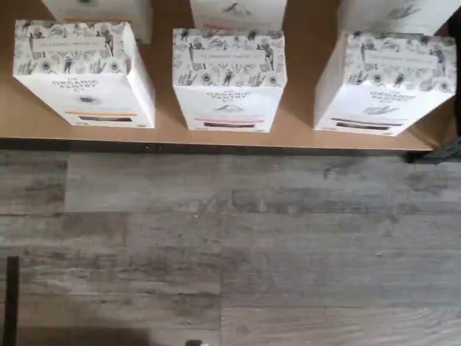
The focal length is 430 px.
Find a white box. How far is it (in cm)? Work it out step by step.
Location: (229, 73)
Opposite edges: (173, 79), (286, 82)
Size in pixels = sqrt((286 - 173)**2 + (82 - 79)**2) = 113 px
Real size ~ 12.0 cm
Depth = focal length * real size / size in pixels = 430 * 12.0 / 113 = 45.7 cm
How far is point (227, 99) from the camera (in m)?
0.494
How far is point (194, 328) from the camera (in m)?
0.655
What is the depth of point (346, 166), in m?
0.706
